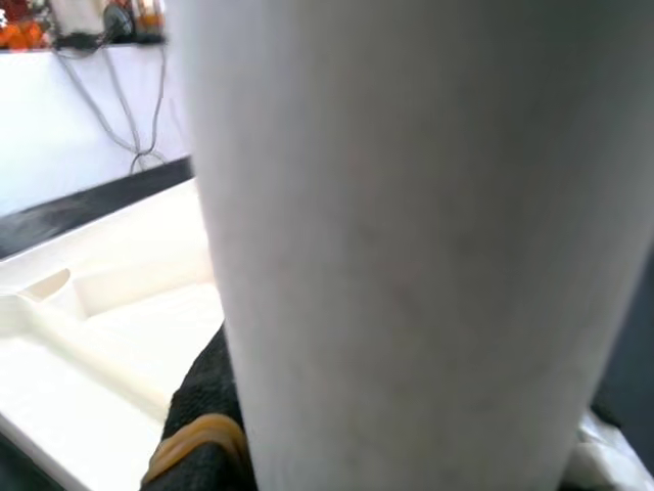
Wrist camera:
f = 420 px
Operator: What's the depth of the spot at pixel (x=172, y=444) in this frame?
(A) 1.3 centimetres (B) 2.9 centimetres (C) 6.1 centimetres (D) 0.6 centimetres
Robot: C
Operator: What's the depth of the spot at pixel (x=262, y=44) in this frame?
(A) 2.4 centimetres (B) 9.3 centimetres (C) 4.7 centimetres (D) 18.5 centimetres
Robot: C
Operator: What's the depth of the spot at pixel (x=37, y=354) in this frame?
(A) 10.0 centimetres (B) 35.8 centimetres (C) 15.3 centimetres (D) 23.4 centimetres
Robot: D
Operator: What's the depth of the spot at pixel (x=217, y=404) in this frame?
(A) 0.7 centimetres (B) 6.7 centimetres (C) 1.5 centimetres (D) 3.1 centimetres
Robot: B
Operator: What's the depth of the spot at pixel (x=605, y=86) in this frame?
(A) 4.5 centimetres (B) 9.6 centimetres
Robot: A
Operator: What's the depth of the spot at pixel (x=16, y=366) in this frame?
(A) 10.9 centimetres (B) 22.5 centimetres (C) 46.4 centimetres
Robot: B
